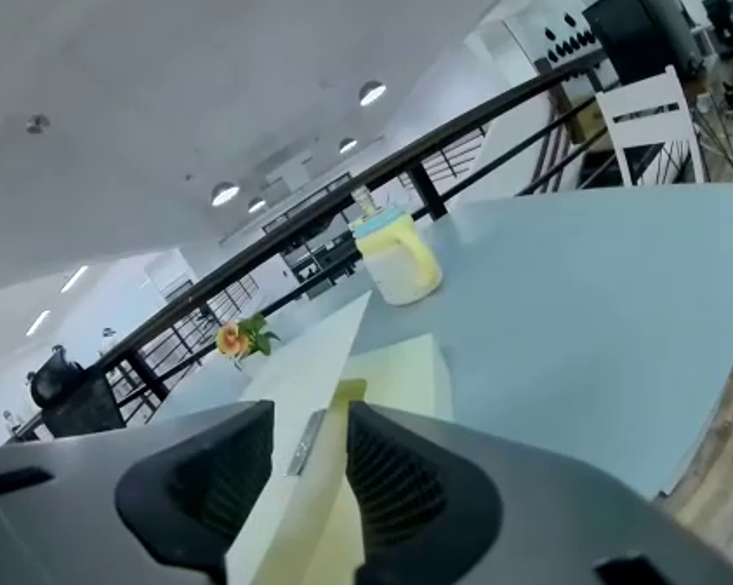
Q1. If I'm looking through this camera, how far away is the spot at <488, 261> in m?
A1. It's about 0.447 m away.

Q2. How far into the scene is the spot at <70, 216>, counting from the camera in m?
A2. 1.768 m from the camera.

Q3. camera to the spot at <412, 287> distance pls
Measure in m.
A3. Its depth is about 0.442 m.

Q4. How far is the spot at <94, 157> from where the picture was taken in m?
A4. Roughly 1.823 m from the viewpoint.

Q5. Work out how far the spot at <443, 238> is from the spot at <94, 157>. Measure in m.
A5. Around 3.839 m.

